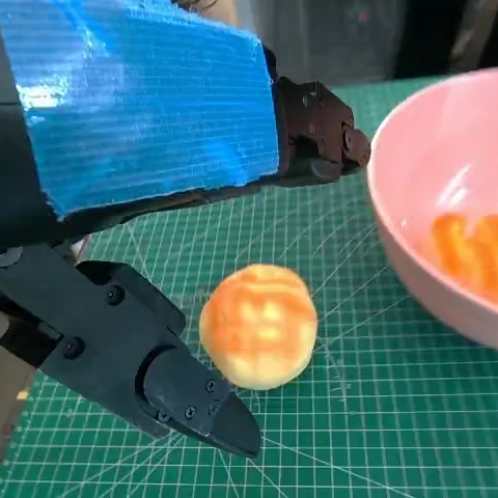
the bun est. width: 72 mm
distance from camera to the bun: 235 mm
